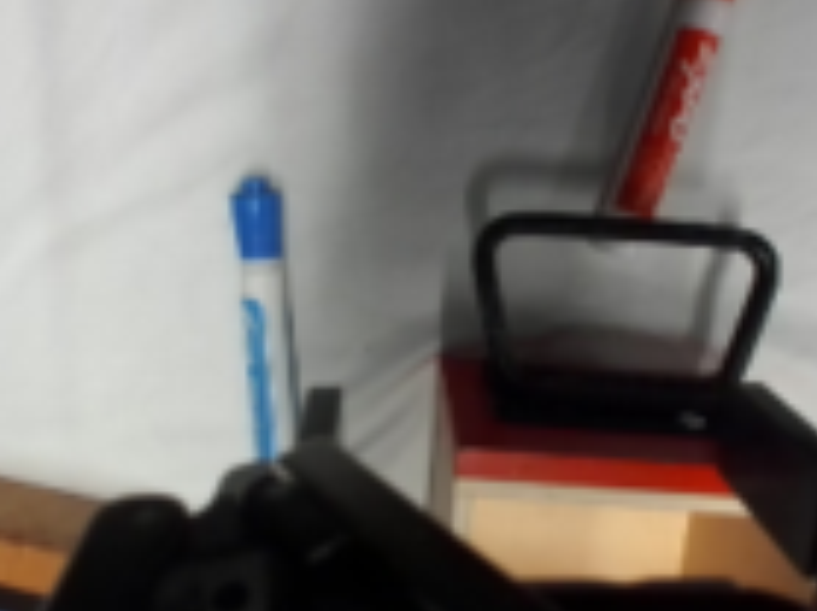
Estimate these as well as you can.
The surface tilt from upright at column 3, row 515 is 3 degrees.
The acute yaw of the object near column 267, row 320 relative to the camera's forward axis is 1 degree.
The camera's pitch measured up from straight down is 13 degrees.
